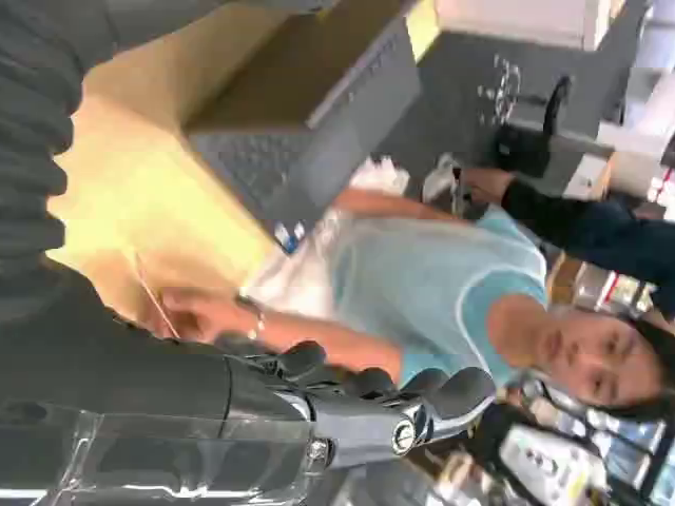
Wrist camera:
In camera coordinates, the surface at (476,260) has a depth of 86 cm.
The distance between the lens and the surface at (148,66) is 43 cm.
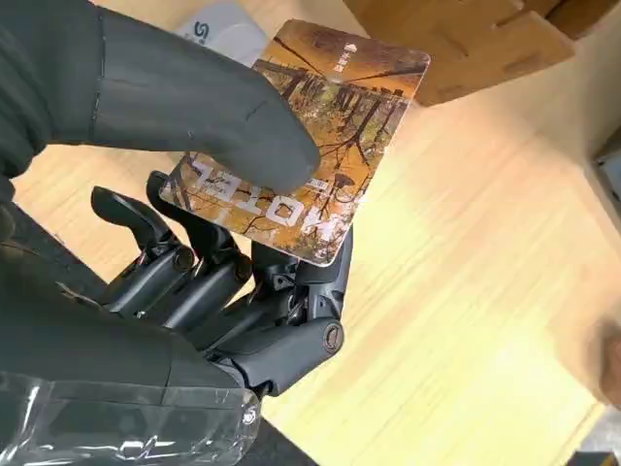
In camera coordinates, the surface at (231,47) has a depth of 26 cm.
The distance between the lens and the surface at (514,425) is 40 cm.
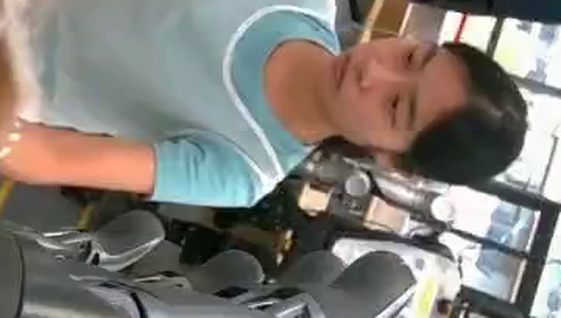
In camera coordinates, the surface at (426,84) has a depth of 78 cm.
The distance between the lens and the surface at (100,123) is 101 cm.
